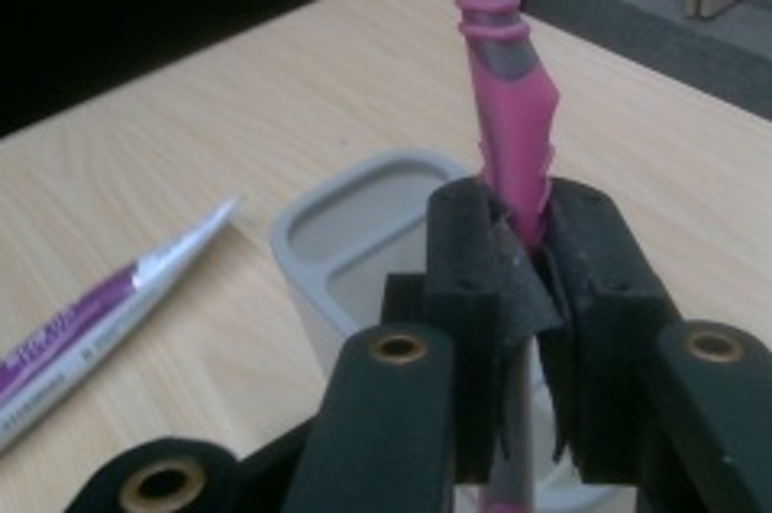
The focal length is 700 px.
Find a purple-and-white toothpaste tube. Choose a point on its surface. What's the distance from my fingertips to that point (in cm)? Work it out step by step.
Where the fingertips would meet: pixel (503, 227), depth: about 11.2 cm
Purple-and-white toothpaste tube: pixel (37, 372), depth: about 32.3 cm
Ahead = object depth - fingertip depth = 32.3 - 11.2 = 21.1 cm
Right of the fingertips: about -19.9 cm
Down from the fingertips: about 8.0 cm
Total distance = sqrt(ahead^2 + right^2 + down^2) = sqrt(21.1^2 + (-19.9)^2 + 8.0^2) = 30.1 cm
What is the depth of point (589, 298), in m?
0.077
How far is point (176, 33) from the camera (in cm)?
83.5
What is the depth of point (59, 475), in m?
0.308
